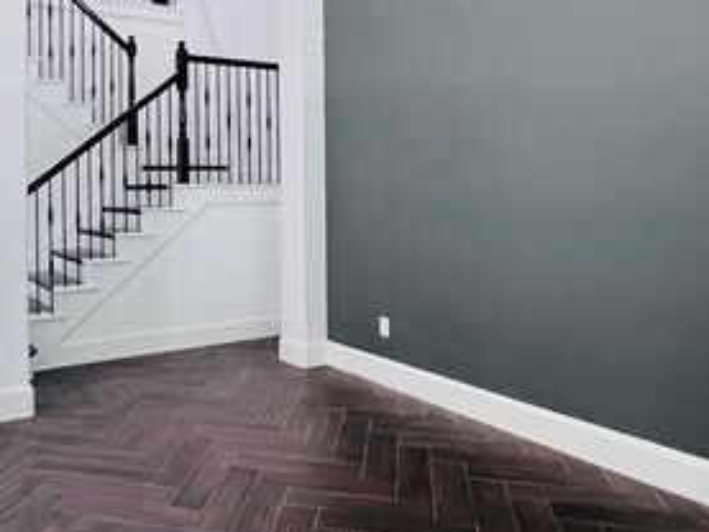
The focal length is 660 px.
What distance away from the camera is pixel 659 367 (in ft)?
9.79

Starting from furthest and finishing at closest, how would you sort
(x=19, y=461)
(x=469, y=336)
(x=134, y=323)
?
(x=134, y=323), (x=469, y=336), (x=19, y=461)

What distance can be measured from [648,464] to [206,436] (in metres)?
1.87

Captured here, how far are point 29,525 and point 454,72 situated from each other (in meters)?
2.85

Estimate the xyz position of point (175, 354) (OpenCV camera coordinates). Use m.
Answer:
(-1.29, 0.62, 4.57)

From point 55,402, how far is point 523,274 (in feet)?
8.34

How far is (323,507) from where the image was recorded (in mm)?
2588

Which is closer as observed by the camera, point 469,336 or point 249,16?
point 469,336

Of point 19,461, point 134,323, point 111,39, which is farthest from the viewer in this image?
point 111,39

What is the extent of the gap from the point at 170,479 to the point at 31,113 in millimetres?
3801

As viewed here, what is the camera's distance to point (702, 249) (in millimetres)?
2803

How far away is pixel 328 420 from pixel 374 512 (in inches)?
37.6

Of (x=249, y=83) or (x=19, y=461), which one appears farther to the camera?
(x=249, y=83)

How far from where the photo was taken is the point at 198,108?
19.2ft

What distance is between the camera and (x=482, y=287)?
3559mm

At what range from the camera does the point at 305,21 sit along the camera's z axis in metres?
4.17

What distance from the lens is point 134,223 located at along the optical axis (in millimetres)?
4786

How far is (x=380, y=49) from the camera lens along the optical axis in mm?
3894

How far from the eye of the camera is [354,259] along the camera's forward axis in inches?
168

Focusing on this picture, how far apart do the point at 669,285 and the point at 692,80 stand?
0.80m

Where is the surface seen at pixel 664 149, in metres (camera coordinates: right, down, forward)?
(1.18, -0.48, 2.85)

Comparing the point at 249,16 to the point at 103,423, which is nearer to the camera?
the point at 103,423

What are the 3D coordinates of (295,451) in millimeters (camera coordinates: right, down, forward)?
(-300, 823, 3079)
